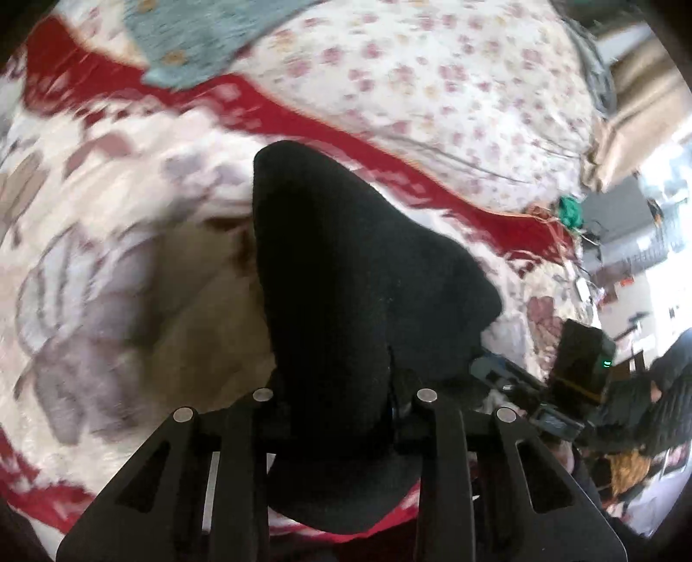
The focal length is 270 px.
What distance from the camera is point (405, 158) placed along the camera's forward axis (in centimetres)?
41.8

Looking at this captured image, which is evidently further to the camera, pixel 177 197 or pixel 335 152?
pixel 335 152

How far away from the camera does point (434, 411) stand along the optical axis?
2.75 inches

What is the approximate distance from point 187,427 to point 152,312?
3.41 inches

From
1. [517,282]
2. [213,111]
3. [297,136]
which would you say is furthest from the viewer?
[517,282]

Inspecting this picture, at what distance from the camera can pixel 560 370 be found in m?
0.201

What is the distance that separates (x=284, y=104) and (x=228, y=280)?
28.1 cm

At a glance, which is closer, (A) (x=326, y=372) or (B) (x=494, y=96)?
(A) (x=326, y=372)

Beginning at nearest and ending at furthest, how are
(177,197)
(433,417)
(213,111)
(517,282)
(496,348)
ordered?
(433,417)
(177,197)
(213,111)
(496,348)
(517,282)

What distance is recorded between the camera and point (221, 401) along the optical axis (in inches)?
4.98

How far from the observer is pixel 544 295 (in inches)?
19.25

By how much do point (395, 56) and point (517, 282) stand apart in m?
0.517

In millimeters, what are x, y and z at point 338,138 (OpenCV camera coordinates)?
(-5, -194, 321)

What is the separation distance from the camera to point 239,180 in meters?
0.190

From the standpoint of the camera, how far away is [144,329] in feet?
0.372

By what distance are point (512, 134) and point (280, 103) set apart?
0.497 m

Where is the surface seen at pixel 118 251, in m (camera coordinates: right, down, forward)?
(-0.132, -0.019, 0.116)

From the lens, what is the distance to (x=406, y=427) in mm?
70

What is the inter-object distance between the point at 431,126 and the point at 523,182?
326 mm

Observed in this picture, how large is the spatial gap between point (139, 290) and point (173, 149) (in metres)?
0.114

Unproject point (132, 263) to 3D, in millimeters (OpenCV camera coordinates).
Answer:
(-121, -11, 119)

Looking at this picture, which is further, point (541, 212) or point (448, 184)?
point (541, 212)

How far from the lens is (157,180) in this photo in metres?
0.143
